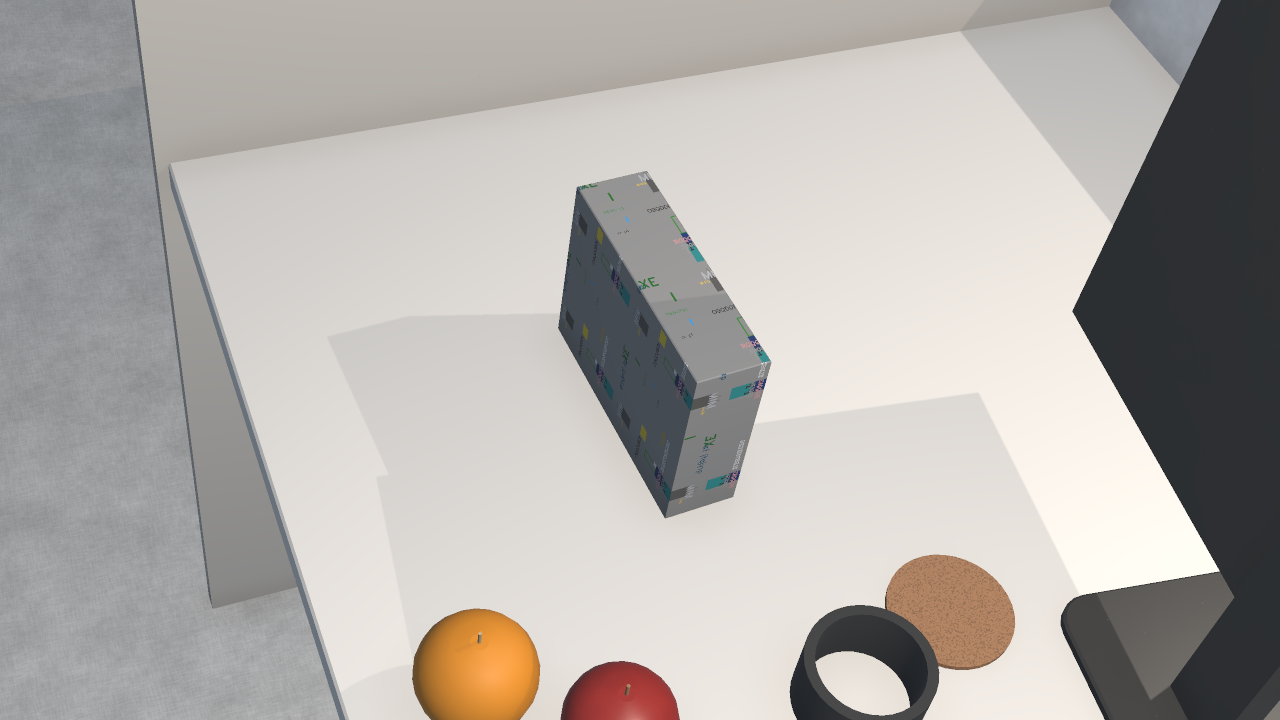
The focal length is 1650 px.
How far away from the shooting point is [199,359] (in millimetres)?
1573

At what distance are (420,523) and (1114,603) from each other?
19.85 inches

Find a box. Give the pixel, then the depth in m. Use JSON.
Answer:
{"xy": [660, 343], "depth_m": 1.129}

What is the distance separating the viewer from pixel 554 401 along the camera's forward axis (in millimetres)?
1265

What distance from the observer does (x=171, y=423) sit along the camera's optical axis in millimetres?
2057

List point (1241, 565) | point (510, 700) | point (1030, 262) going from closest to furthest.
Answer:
point (510, 700) → point (1241, 565) → point (1030, 262)

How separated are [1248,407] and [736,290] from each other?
17.32 inches

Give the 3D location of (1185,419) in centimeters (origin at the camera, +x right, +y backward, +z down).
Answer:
(37.9, -114.5, 4.1)

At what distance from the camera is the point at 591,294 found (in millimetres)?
1226

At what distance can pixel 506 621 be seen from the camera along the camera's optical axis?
41.47 inches

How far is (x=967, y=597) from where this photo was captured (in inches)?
46.82

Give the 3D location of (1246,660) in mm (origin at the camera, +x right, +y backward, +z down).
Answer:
(392, -1065, 194)

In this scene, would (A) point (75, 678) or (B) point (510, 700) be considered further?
(A) point (75, 678)

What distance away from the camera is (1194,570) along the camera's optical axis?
4.056ft

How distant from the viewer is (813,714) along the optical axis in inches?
42.77

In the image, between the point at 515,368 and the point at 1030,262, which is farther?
the point at 1030,262

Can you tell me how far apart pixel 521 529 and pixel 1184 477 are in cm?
46.9

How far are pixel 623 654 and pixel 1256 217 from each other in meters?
0.503
